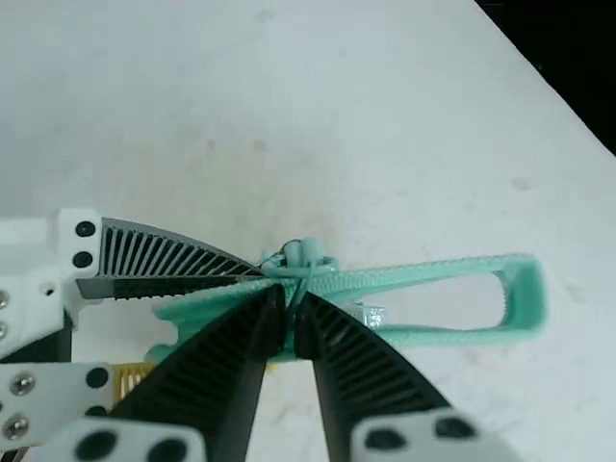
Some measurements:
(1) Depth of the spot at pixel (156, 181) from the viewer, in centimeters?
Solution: 31.9 centimeters.
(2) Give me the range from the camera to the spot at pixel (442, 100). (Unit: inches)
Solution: 14.3 inches.
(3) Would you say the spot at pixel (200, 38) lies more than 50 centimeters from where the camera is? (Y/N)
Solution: N.
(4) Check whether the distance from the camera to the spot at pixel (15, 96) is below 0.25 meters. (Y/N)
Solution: N.
